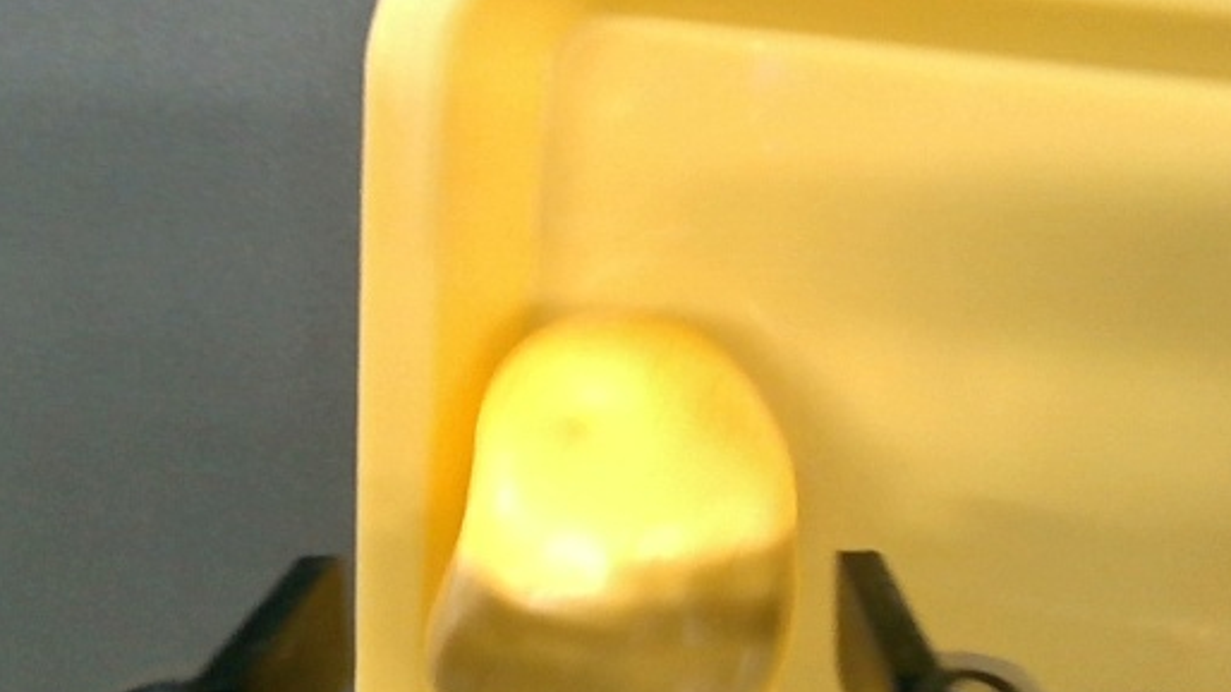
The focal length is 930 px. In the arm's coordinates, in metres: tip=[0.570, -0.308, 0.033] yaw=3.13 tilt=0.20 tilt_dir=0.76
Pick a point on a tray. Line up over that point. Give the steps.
Tray: pixel (1023, 183)
Spot straight below the gripper: (593, 622)
Offset right in the image ≈ 0.077 m
Offset up in the image ≈ 0.074 m
Image right, in the arm's axes = (cos(yaw), sin(yaw)) = (cos(3.13), sin(3.13)) = (-1.000, 0.012)
Image up, in the arm's axes = (-sin(yaw), cos(yaw)) = (-0.012, -1.000)
Move = offset right * image right + offset up * image up = 0.077 * (-1.000, 0.012) + 0.074 * (-0.012, -1.000) = (-0.078, -0.073) m
Target = tip + move = (0.570, -0.308) + (-0.078, -0.073) = (0.492, -0.381) m
Length of the move = sqrt((-0.078)^2 + (-0.073)^2) = 0.107 m
Lined up already (within 0.02 m)? 0.107 >= 0.02, so no
